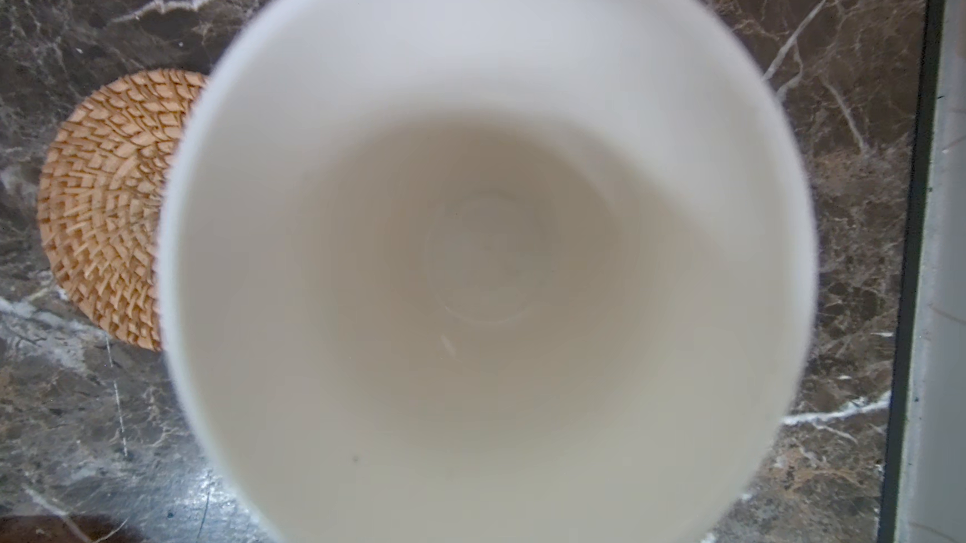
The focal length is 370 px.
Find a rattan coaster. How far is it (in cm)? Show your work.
Position in the image: (110, 153)
Edges: (90, 319), (131, 75)
Apparent size = √((131 - 90)² + (319 - 75)²) = 247 px
Actual size ≈ 9.3 cm
Depth = focal length · actual size / apparent size = 370 · 9.3 / 247 = 13.9 cm
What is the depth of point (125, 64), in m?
0.15
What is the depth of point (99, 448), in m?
0.16
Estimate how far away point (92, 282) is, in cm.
15.1
